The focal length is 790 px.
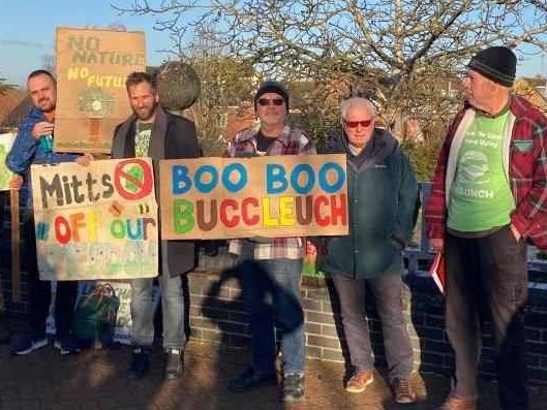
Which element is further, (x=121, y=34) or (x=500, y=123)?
(x=121, y=34)

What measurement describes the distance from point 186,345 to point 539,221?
3114 mm

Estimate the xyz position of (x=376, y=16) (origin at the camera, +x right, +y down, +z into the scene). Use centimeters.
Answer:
(97, -179, 742)

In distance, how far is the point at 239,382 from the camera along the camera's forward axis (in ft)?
17.6

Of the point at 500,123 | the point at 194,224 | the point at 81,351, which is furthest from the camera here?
the point at 81,351

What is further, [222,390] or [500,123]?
[222,390]

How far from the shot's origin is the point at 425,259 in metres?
5.74

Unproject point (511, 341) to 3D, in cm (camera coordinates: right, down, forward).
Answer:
(136, 78, 458)

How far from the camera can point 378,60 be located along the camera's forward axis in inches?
300

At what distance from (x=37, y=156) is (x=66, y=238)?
712 millimetres

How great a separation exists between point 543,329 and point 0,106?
43.6 meters

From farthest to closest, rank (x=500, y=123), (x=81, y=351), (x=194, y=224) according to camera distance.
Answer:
(x=81, y=351) → (x=194, y=224) → (x=500, y=123)

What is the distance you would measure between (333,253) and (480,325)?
101 centimetres

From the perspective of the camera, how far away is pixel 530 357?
538cm

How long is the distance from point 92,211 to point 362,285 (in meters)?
1.96

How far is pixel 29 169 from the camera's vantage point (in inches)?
236

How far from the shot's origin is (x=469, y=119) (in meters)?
4.56

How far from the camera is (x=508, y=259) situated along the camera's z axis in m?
4.48

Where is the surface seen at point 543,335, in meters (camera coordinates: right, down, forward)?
(1.78, 0.86, 5.31)

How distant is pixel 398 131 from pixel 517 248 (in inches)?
130

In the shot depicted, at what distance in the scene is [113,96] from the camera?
5.76m

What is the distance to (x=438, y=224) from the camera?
4735 millimetres

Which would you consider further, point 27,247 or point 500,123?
point 27,247
